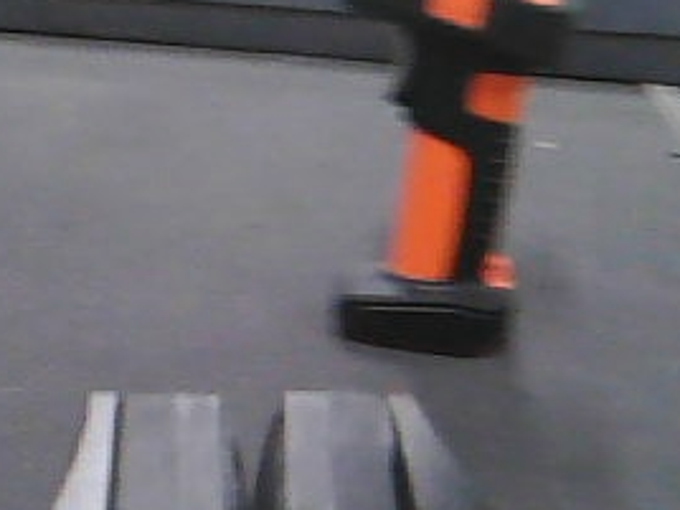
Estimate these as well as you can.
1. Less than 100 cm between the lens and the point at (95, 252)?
yes
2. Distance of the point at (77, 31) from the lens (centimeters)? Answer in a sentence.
The distance from the camera to the point at (77, 31) is 110.4 cm.
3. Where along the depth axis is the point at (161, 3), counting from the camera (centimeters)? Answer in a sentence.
As far as I can tell, the point at (161, 3) is 109.0 cm from the camera.
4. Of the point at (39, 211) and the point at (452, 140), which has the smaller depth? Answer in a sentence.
Of the point at (39, 211) and the point at (452, 140), the one in front from the camera's view is the point at (452, 140).
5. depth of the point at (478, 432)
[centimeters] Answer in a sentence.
Relative to the camera, the point at (478, 432) sits at a depth of 49.3 cm.
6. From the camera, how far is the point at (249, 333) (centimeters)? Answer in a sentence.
As far as I can tell, the point at (249, 333) is 55.7 cm from the camera.
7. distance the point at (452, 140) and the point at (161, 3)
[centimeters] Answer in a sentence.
Measured point to point, the point at (452, 140) and the point at (161, 3) are 64.1 cm apart.
